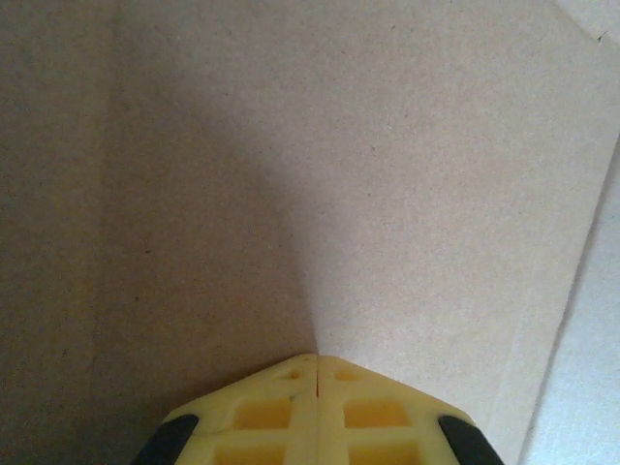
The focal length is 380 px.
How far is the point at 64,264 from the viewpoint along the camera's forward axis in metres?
0.060

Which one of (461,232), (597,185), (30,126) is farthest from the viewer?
(597,185)

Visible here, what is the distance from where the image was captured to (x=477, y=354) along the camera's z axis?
0.482ft

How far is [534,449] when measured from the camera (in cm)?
20.9

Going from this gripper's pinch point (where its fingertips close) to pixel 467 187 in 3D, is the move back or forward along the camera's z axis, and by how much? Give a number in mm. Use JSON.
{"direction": "forward", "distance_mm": 23}

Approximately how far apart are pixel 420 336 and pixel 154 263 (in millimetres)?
87

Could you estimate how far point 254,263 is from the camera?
0.264 feet

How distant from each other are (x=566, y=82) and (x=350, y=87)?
0.336 ft

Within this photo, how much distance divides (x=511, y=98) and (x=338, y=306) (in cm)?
8.6

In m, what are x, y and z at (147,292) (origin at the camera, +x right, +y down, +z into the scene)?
(-0.029, 0.010, 0.069)

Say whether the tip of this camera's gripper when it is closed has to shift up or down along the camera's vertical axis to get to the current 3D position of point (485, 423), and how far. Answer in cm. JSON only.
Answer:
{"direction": "down", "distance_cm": 4.9}

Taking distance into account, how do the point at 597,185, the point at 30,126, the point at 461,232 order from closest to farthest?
the point at 30,126, the point at 461,232, the point at 597,185

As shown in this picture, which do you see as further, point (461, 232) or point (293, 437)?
point (461, 232)

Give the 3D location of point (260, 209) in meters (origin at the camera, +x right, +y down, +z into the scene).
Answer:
(-0.010, -0.005, 0.078)

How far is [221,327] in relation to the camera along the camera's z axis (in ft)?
0.258

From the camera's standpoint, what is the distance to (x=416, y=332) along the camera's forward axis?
0.394 feet

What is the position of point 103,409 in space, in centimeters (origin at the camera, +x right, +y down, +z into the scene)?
(-3.8, 3.2, 7.0)

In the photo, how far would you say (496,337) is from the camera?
6.03 inches

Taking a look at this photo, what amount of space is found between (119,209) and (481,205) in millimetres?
107

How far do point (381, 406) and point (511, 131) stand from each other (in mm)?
99

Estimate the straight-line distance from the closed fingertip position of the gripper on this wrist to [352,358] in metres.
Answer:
0.016

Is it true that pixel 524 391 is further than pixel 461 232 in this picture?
Yes

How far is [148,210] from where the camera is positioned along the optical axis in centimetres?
6.5

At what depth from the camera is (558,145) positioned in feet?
0.474

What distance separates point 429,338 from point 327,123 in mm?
80

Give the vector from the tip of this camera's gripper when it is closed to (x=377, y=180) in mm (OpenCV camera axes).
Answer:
(16, -47, 1)

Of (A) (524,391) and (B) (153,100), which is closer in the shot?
(B) (153,100)
